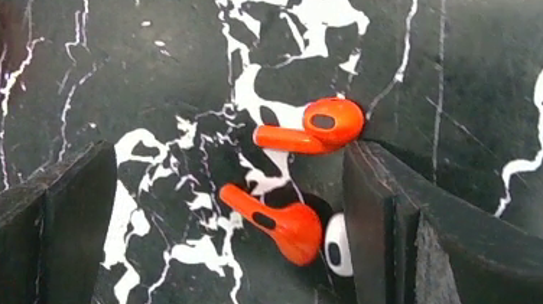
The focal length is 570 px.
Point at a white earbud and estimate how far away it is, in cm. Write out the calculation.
Pixel: (337, 254)
Edge pixels: (331, 217), (340, 276)
Size in pixels = √((340 - 331)² + (276 - 217)²) = 60 px
Physical size ≈ 1.7 cm
Distance from the camera = focal length × physical size / size in pixels = 570 × 1.7 / 60 = 16.1 cm
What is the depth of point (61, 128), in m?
0.196
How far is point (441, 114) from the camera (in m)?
0.144
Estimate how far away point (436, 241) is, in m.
0.081
